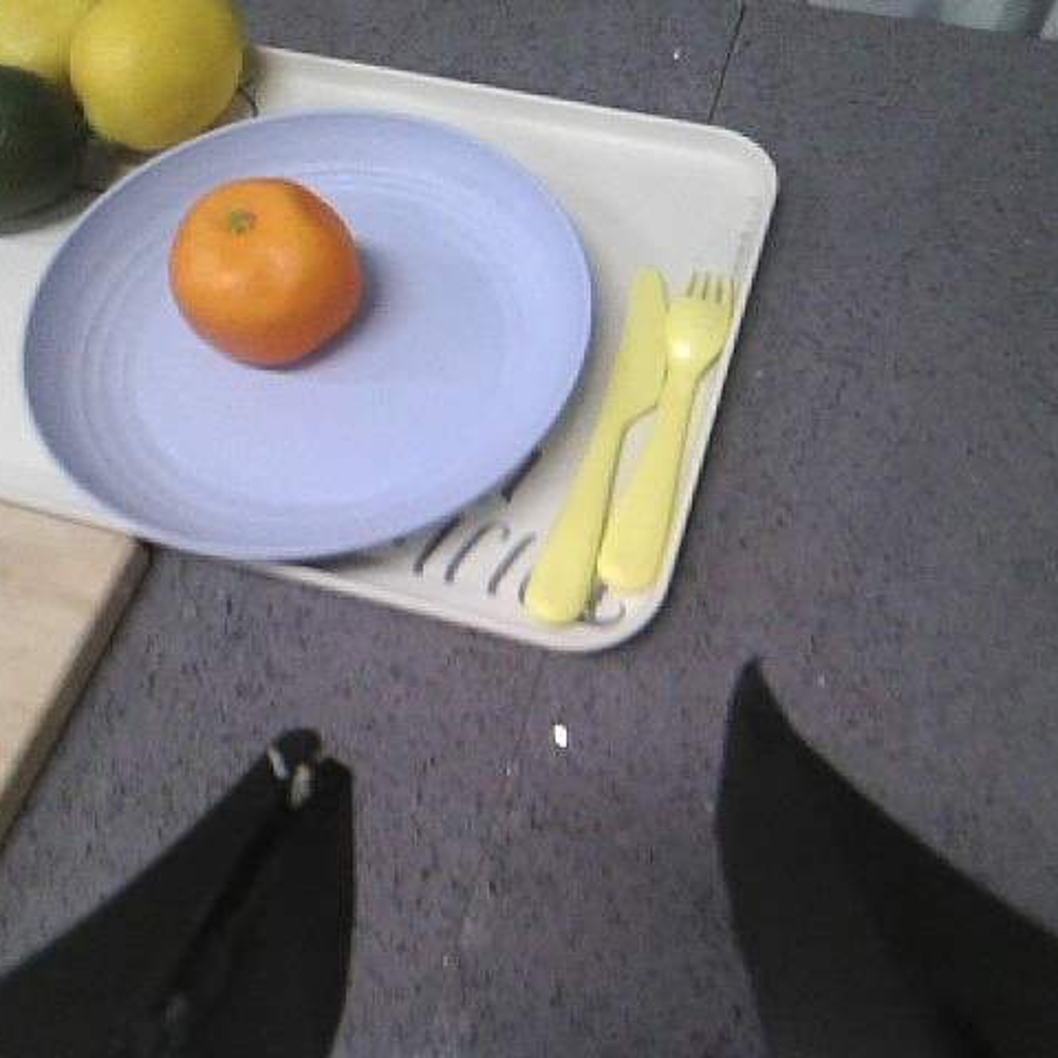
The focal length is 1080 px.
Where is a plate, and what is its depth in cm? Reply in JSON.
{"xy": [333, 452], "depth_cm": 42.6}
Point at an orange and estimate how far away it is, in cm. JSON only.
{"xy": [265, 265], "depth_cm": 39.8}
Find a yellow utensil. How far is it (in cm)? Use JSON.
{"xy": [560, 585], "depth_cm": 38.8}
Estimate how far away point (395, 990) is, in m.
0.332
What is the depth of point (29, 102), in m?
0.452
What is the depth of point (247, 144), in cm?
48.3
